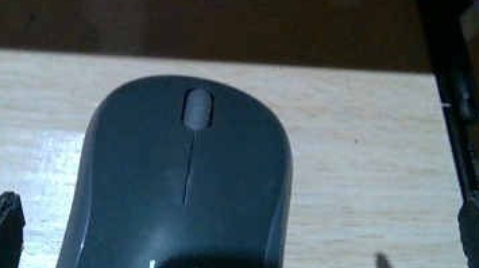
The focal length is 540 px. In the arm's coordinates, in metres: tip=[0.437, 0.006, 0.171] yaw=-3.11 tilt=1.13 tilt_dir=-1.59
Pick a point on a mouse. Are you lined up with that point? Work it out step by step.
Mouse: at (174, 236)
Going straight down, the gripper lands at: (220, 244)
Gap right in the picture: about -0.010 m
Gap up in the picture: about 0.001 m
Picture right, in the arm's axes = (cos(yaw), sin(yaw)) = (cos(-3.11), sin(-3.11)) = (-1.000, -0.032)
Picture up, in the arm's axes = (-sin(yaw), cos(yaw)) = (0.032, -1.000)
Move = gap right * picture right + gap up * picture up = -0.010 * (-1.000, -0.032) + 0.001 * (0.032, -1.000) = (0.010, -0.001) m
Goal = tip + move = (0.437, 0.006) + (0.010, -0.001) = (0.447, 0.005) m
Length of the move = sqrt(0.010^2 + (-0.001)^2) = 0.010 m
Lined up (within 0.02 m)? 0.010 < 0.02, so yes
